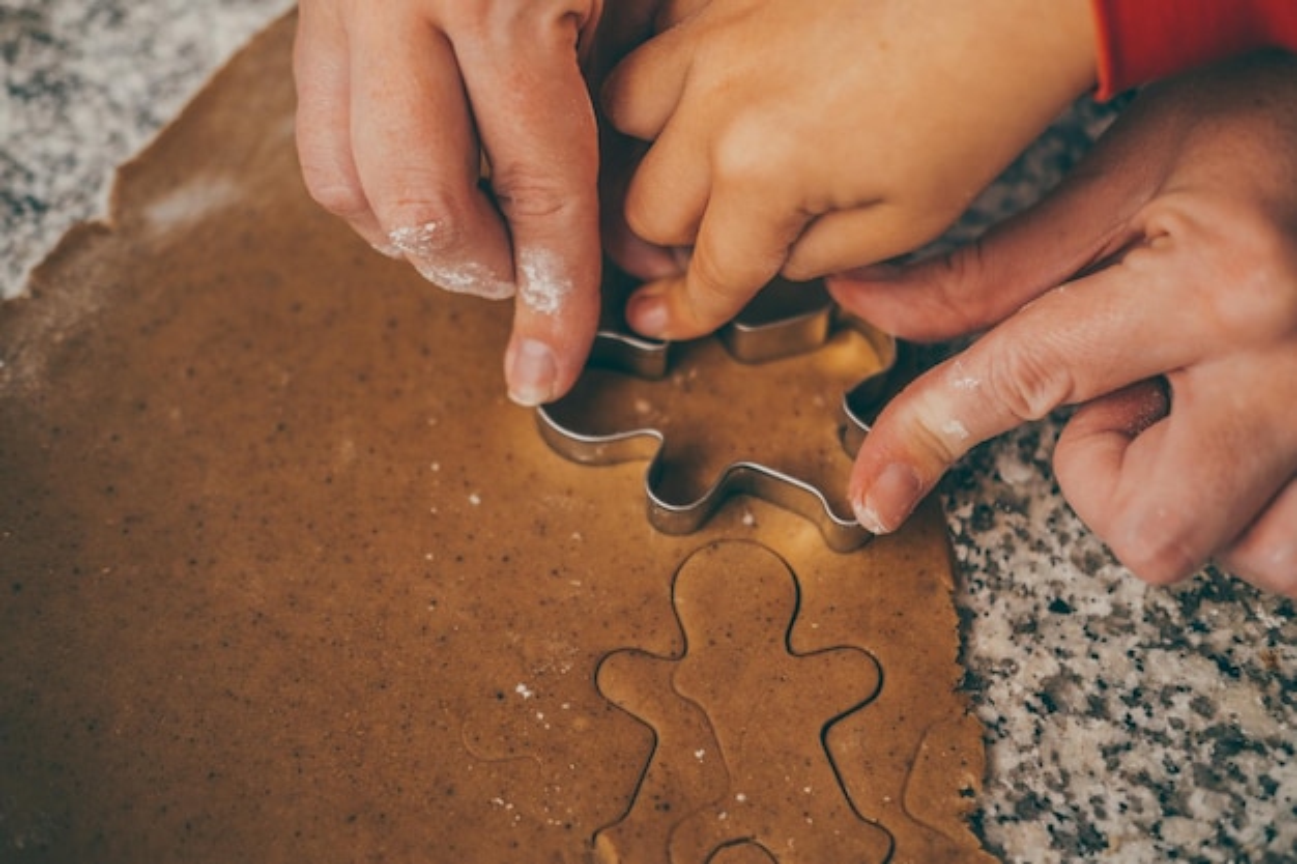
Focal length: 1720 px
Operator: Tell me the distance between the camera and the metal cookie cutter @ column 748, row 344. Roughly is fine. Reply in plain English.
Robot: 35cm from the camera.
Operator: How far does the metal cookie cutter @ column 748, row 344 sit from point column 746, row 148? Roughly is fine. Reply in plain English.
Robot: Roughly 6cm in a straight line.
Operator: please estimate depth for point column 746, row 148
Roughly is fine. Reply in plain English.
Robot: 29cm, roughly.
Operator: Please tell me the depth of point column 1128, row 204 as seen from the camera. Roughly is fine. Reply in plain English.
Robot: Looks like 32cm.
